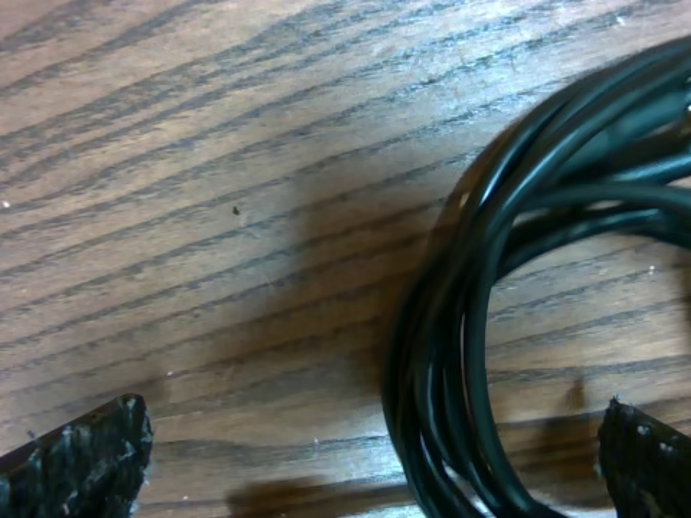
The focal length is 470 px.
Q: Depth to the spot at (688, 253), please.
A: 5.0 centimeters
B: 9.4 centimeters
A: B
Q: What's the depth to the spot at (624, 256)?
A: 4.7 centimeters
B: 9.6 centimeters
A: B
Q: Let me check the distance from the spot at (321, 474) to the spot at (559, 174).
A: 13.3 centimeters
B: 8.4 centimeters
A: B
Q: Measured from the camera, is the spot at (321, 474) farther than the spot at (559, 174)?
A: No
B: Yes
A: B
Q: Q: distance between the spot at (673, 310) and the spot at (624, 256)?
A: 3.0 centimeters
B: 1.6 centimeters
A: B
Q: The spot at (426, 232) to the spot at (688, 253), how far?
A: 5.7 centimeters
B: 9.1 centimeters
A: A
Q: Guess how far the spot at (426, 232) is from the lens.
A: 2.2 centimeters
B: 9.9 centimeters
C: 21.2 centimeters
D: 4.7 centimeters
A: B
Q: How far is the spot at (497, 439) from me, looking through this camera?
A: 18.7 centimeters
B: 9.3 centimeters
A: B
